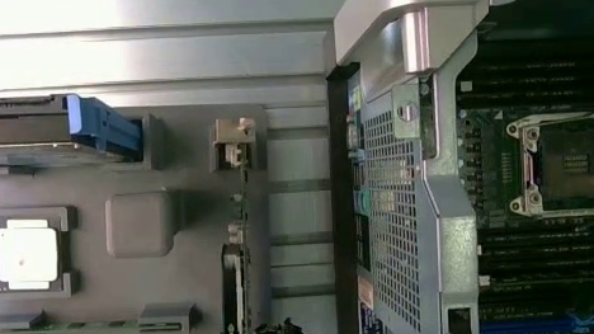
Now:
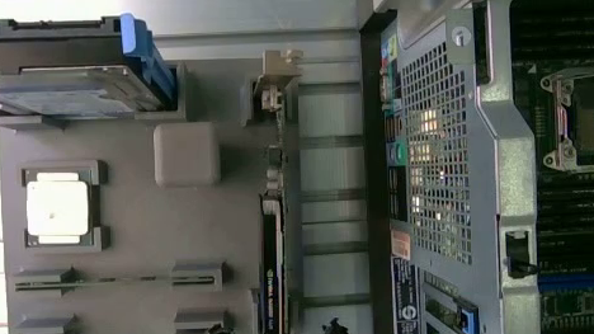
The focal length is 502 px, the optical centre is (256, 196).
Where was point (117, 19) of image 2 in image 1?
[65, 97]
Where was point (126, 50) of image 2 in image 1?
[72, 130]
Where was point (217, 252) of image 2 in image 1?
[187, 296]
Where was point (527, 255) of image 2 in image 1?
[469, 332]
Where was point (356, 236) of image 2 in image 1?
[324, 279]
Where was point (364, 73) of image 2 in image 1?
[331, 120]
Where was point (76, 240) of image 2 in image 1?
[46, 286]
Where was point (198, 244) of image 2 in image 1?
[168, 288]
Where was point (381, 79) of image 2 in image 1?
[347, 126]
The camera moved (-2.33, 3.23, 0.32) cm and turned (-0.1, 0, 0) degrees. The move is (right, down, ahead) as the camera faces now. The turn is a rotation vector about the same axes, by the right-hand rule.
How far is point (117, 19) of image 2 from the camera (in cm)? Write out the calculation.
In image 1: (65, 97)
Lens distortion: small
Corrected for the turn = (65, 97) rotated by (0.1, 0, 0) degrees = (65, 96)
Disparity in y = 96 − 19 = 77 px
Pixels from centre = 96 − 196 = -100 px
Depth = (focal length × move down − pixels from centre × move ahead) ÷ disparity = (502 × 3.23 − (-100) × 0.32) ÷ 77 = (1621.46 − (-32)) ÷ 77 = 1653.46 ÷ 77 = 21.5 cm
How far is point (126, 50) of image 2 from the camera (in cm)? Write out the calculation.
In image 1: (72, 130)
Lens distortion: small
Corrected for the turn = (72, 130) rotated by (0.1, 0, 0) degrees = (72, 129)
Disparity in y = 129 − 50 = 79 px
Pixels from centre = 129 − 196 = -67 px
Depth = (focal length × move down − pixels from centre × move ahead) ÷ disparity = (502 × 3.23 − (-67) × 0.32) ÷ 79 = (1621.46 − (-21.44)) ÷ 79 = 1642.9 ÷ 79 = 20.8 cm
